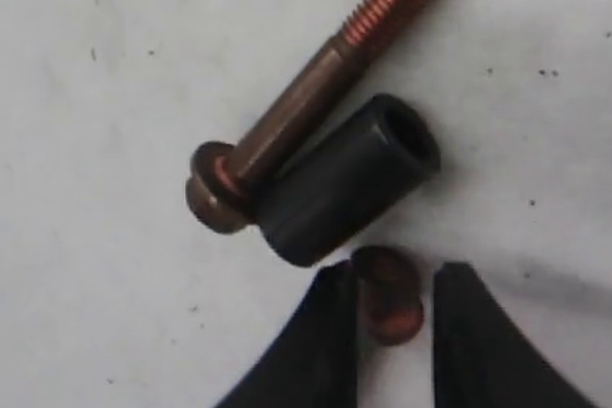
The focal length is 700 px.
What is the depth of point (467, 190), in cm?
13.1
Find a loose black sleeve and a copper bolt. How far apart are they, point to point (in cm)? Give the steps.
Loose black sleeve: pixel (349, 181), depth ≈ 12.1 cm
Copper bolt: pixel (391, 295), depth ≈ 12.8 cm
Offset in the image plane ≈ 2.3 cm
Depth offset = 12.8 - 12.1 = 0.7 cm
Total distance = sqrt(offset in the image plane^2 + depth offset^2) = sqrt(2.3^2 + 0.7^2) = 2.4 cm
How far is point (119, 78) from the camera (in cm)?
15.8
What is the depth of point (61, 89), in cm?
16.5
